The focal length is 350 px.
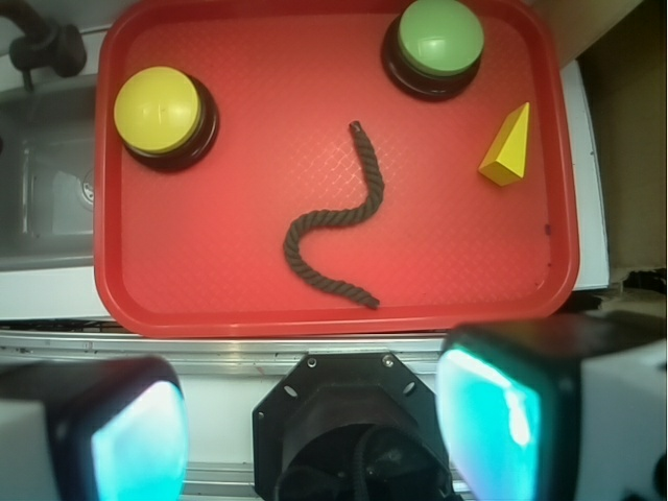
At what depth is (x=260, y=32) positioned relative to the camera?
0.995 feet

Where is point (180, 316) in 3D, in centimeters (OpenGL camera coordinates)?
(-11.4, -5.1, -28.5)

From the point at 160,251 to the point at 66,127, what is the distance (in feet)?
0.49

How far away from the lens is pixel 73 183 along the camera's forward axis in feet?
0.97

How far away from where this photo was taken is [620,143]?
307 mm

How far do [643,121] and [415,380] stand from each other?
31.5 centimetres

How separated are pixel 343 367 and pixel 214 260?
0.14m

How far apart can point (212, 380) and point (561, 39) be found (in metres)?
0.45

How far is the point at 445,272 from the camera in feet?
0.96

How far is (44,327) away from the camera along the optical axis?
28.8 cm

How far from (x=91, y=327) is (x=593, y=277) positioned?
467 millimetres

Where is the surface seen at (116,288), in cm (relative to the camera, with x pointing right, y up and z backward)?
(-16.8, -2.8, -28.1)

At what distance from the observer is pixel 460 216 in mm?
296

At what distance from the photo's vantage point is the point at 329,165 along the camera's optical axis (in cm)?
29.6

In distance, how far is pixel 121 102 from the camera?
264 millimetres

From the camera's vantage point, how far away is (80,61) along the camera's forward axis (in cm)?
29.8

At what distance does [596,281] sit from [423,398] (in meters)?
0.22

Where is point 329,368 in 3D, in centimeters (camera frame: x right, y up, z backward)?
(0.9, -8.8, -26.5)
